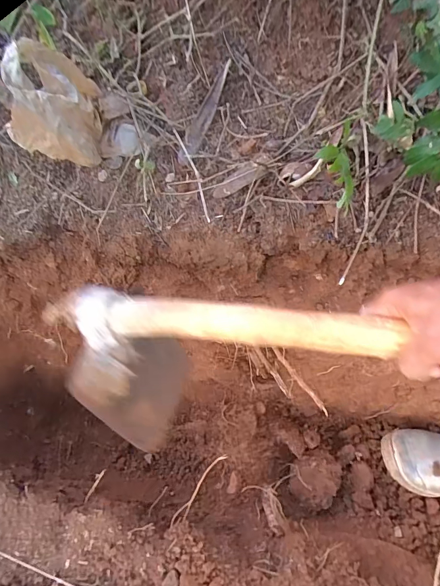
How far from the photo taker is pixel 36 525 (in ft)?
1.74

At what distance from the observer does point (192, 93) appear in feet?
1.81

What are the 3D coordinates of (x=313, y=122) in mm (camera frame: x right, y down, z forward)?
(129, -236, 534)

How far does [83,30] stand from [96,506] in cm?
74.5

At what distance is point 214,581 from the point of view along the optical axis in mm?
484

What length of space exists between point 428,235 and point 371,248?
0.243 ft

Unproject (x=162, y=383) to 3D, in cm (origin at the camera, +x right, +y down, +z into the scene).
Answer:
(-9.9, 15.6, 65.0)

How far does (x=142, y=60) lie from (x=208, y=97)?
0.445ft

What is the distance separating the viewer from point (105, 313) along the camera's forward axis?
0.42 meters

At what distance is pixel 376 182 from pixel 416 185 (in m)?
0.06

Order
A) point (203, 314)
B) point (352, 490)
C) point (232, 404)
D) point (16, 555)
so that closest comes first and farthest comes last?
point (203, 314)
point (16, 555)
point (352, 490)
point (232, 404)

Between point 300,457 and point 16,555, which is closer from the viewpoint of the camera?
point 16,555

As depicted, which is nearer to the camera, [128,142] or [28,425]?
[128,142]

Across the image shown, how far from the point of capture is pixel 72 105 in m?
0.47

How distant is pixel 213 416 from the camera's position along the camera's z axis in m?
0.73

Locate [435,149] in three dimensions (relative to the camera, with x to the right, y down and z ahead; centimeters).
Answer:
(23.6, -15.7, 42.4)

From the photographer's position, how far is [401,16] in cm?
51.4

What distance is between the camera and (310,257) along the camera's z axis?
1.771 feet

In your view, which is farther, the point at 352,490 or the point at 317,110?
the point at 352,490

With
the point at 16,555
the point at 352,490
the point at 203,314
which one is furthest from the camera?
the point at 352,490

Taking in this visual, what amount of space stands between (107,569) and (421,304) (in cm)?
51.9

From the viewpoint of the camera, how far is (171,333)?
16.00 inches
